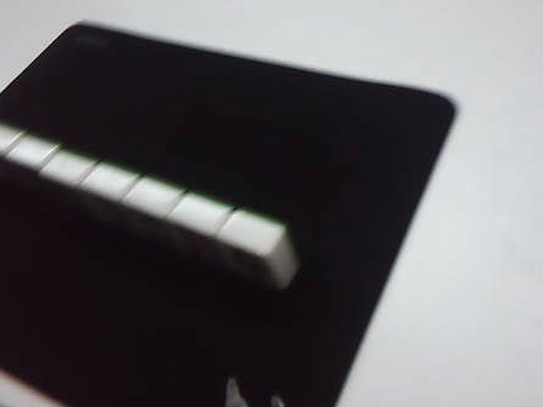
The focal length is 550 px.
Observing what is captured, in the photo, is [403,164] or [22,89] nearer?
[403,164]

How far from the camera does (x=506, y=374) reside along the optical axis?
26.1 cm

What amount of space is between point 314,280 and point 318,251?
1.9 centimetres

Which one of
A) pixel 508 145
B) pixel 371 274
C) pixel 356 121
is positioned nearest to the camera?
pixel 371 274

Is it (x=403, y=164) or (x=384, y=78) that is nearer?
(x=403, y=164)

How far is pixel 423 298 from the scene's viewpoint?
293mm

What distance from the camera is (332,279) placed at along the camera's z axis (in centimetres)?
30.7

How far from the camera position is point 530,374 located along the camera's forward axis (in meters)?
0.259

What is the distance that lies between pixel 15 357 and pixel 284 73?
25.9 centimetres

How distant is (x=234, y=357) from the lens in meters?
0.294

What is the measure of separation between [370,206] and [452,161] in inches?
2.44

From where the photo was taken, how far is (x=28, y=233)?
37.9 centimetres

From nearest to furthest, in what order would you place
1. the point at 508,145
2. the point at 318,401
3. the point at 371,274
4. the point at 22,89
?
the point at 318,401
the point at 371,274
the point at 508,145
the point at 22,89

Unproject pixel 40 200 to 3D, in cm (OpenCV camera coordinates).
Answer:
(-15.9, -0.2, 39.5)

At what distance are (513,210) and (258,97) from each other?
7.74 inches

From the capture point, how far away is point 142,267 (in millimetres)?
342

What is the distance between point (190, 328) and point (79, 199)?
0.114 meters

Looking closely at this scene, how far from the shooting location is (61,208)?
38.6cm

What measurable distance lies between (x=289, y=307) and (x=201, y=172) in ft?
0.397

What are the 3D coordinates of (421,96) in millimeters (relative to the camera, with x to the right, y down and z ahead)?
(104, -74, 375)

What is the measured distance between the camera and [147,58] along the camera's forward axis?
466mm

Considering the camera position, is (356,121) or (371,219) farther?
(356,121)

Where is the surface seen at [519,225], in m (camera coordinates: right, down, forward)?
(0.140, 0.013, 0.305)
